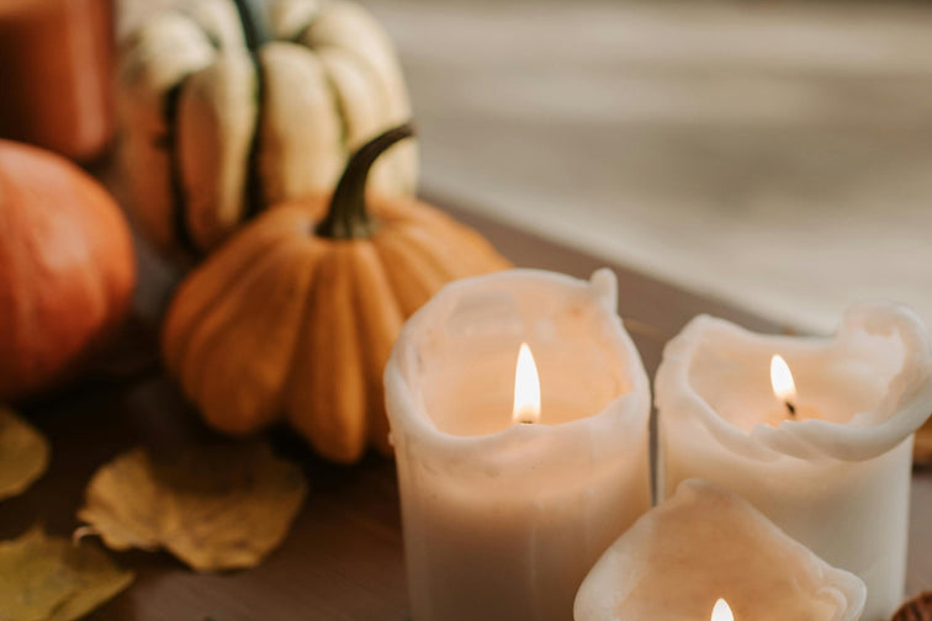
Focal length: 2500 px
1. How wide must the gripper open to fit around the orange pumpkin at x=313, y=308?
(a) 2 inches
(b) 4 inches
(b) 4 inches
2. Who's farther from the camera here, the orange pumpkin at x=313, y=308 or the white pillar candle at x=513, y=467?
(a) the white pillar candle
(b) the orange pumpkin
(b) the orange pumpkin
